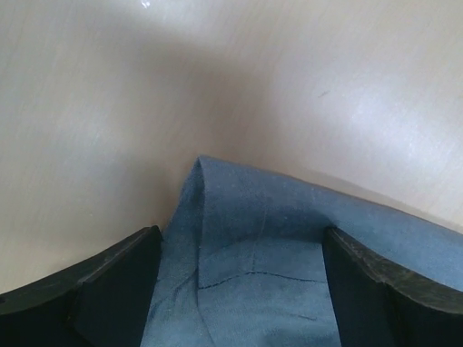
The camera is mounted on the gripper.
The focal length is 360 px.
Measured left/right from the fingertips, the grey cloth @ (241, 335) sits 0.1 centimeters to the left.
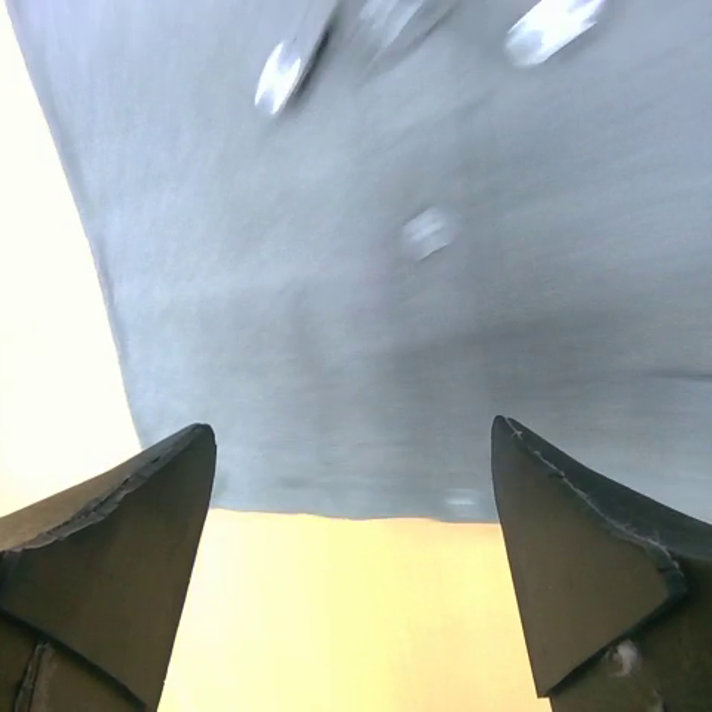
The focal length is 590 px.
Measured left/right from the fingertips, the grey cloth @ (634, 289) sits 8.8 centimeters to the right.
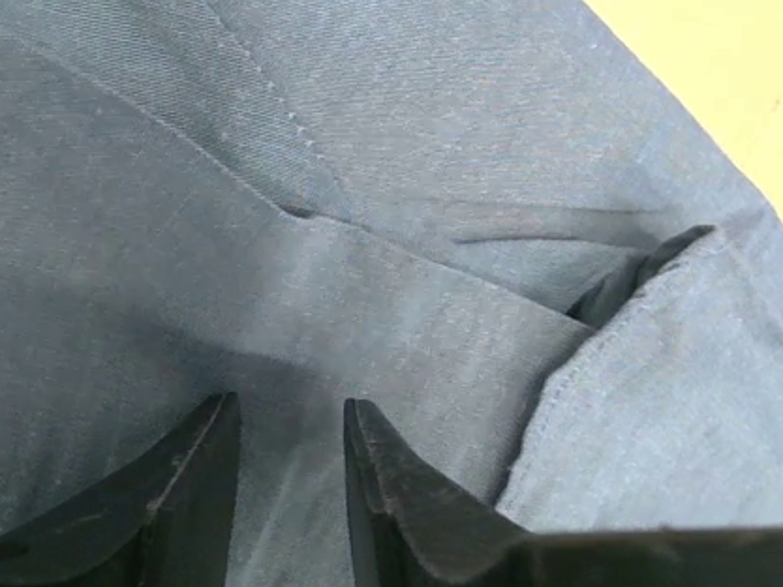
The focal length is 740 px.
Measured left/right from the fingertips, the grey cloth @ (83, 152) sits 3.3 centimeters to the left.
